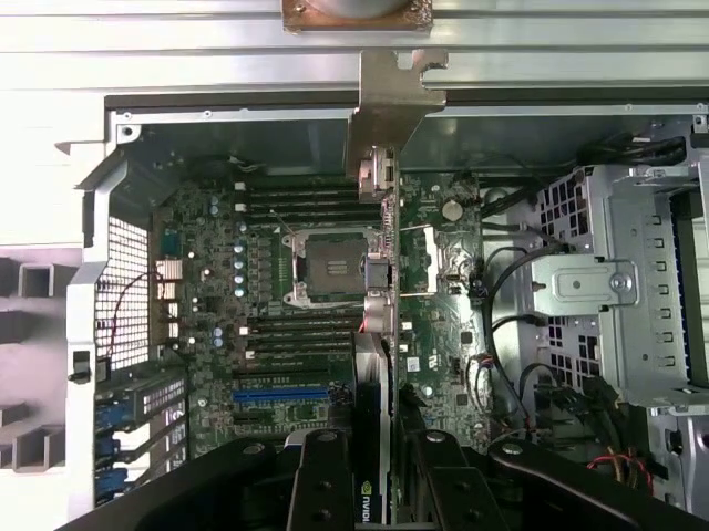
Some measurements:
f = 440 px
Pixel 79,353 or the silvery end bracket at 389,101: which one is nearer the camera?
the silvery end bracket at 389,101
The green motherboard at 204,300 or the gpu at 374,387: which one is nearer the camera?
the gpu
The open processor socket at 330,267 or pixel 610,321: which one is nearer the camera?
pixel 610,321
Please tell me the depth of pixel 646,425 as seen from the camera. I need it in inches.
13.1 inches
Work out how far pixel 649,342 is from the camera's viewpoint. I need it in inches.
13.6 inches
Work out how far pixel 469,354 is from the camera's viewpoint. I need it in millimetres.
415 millimetres
